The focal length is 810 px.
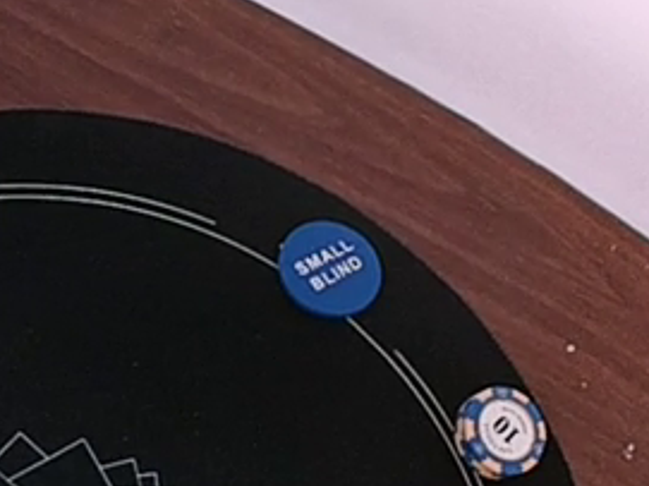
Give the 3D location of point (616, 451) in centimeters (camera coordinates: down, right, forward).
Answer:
(9.7, 14.4, 37.0)

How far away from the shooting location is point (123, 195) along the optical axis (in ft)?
1.20

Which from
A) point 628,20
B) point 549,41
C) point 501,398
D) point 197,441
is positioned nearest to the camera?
point 197,441

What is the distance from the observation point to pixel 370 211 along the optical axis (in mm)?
401

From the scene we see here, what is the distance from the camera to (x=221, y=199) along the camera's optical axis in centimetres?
37.9

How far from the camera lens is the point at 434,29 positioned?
1.421 feet

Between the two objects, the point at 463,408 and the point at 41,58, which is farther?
the point at 41,58

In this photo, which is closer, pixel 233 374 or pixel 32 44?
pixel 233 374

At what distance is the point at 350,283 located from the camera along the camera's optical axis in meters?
0.37

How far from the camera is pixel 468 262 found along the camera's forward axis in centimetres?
40.1

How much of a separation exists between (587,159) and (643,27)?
0.09 metres

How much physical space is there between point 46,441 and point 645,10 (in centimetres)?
33.7

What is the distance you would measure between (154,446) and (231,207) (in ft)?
0.40

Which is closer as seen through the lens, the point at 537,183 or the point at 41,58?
the point at 41,58

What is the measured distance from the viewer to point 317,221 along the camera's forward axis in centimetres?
38.6

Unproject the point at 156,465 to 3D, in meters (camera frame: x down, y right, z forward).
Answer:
(0.087, -0.065, 0.306)

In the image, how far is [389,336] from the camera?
36.4 cm

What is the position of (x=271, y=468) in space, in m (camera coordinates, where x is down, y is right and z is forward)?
(0.090, -0.020, 0.318)

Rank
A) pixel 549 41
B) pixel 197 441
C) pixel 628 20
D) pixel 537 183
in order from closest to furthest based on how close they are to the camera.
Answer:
1. pixel 197 441
2. pixel 628 20
3. pixel 549 41
4. pixel 537 183

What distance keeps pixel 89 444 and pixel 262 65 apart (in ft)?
0.74

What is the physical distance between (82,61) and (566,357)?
0.943 feet

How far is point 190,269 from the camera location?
1.166 ft

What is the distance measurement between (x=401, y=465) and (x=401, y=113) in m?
0.20
